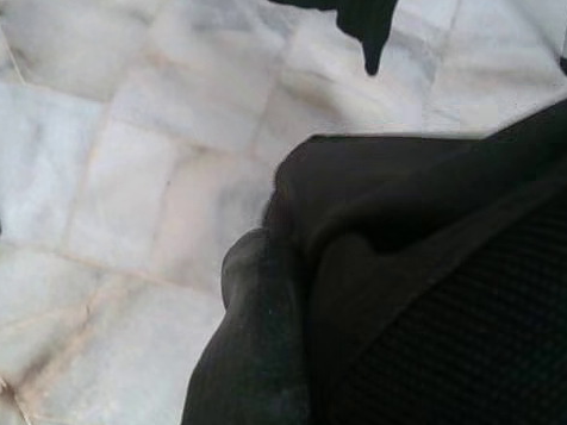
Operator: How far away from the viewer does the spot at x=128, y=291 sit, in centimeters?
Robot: That's 72.0 cm.
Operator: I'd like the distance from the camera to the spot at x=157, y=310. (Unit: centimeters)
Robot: The camera is 71.3 cm from the spot at x=157, y=310.
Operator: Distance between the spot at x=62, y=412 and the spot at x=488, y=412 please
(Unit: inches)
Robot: approx 28.6 in
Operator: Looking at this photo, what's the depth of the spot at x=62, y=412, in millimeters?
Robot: Roughly 655 mm.
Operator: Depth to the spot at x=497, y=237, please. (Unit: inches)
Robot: Close to 3.1 in.
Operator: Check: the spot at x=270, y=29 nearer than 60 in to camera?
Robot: yes
